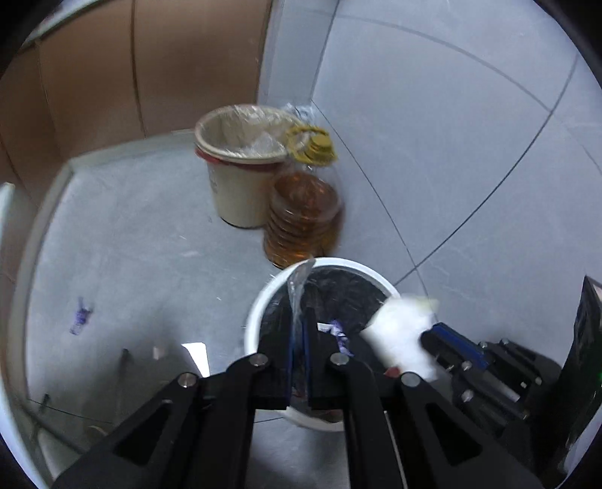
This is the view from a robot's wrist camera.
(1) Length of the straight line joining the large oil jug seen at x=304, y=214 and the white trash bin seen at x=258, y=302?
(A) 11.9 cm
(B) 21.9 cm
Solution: (B) 21.9 cm
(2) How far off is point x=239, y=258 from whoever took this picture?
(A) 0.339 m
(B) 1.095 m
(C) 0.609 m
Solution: (C) 0.609 m
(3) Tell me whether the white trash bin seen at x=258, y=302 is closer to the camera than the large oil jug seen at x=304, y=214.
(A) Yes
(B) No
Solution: (A) Yes
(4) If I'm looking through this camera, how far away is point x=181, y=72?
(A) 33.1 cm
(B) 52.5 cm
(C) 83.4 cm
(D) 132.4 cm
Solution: (B) 52.5 cm
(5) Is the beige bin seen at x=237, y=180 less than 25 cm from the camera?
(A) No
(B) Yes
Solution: (A) No
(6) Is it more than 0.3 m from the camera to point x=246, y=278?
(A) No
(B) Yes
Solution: (B) Yes
